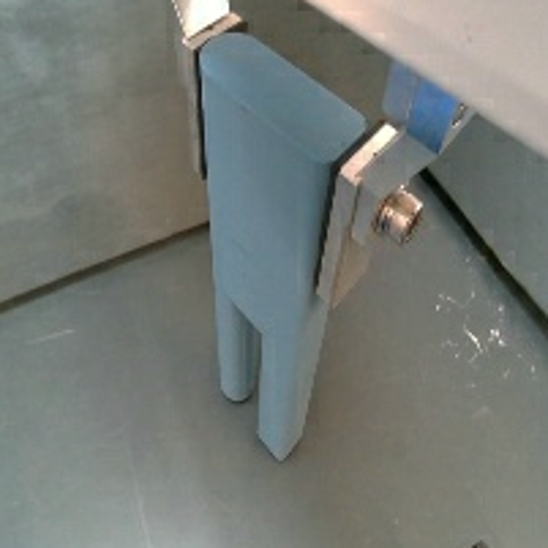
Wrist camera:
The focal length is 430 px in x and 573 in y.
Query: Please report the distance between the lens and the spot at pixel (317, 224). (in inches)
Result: 4.7 in
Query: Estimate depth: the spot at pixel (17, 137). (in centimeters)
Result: 25.6 cm
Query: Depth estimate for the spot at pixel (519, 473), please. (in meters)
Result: 0.230 m
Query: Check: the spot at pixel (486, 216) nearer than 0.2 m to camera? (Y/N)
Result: N
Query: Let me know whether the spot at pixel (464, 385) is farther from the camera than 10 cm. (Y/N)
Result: Y
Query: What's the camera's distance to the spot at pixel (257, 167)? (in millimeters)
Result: 126 mm
